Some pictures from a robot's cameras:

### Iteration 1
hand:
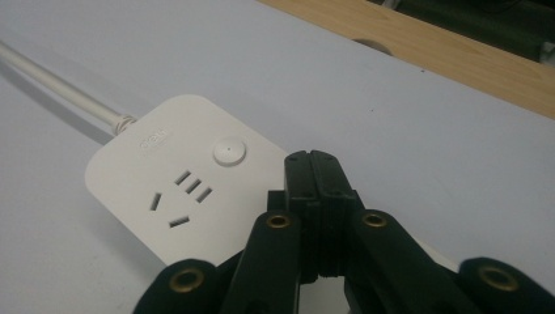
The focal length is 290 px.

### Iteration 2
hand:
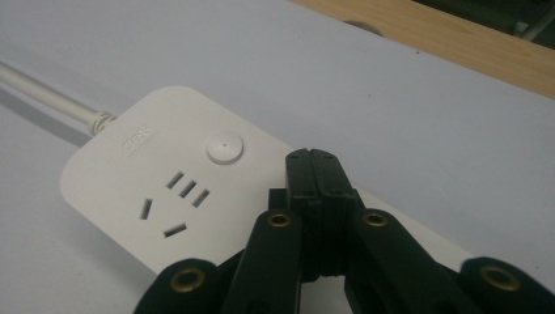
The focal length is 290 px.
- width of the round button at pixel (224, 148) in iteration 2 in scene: 0.6 in
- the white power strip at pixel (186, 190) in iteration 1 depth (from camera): 4.6 in
